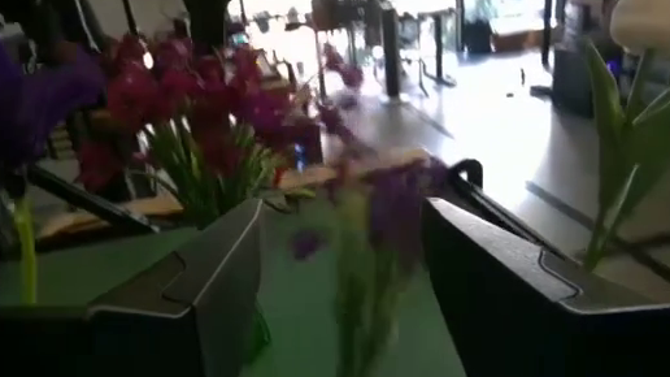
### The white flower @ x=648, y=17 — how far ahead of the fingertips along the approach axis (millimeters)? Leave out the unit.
127

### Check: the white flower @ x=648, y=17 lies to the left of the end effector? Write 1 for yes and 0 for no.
0

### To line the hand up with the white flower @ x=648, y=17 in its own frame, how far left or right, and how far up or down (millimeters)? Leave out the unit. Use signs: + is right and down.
160, -43

